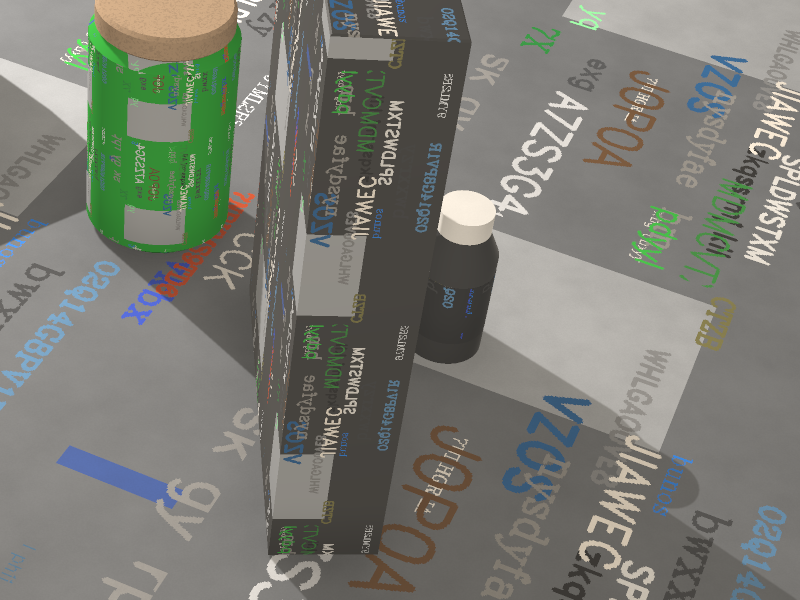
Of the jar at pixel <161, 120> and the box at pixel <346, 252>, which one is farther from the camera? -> jar
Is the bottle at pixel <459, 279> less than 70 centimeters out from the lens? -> No.
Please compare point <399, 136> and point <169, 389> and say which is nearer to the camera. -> point <399, 136>
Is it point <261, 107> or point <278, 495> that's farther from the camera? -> point <261, 107>
